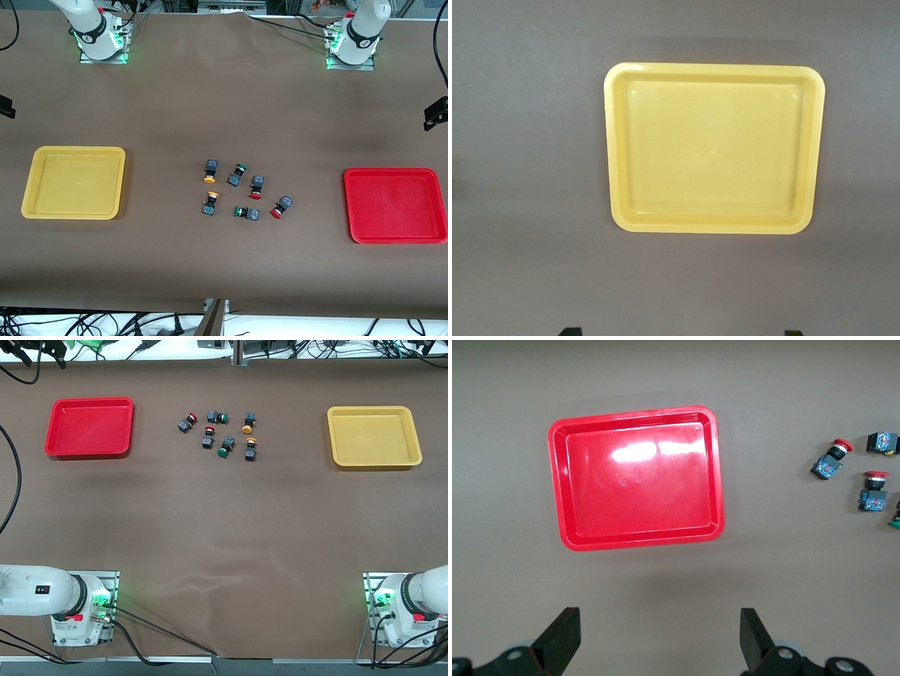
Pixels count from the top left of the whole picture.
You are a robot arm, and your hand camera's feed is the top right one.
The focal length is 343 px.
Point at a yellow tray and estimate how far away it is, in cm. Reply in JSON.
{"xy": [716, 70], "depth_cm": 51.2}
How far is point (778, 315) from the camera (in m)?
0.652
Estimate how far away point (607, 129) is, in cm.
52.8
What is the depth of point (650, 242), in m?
0.611
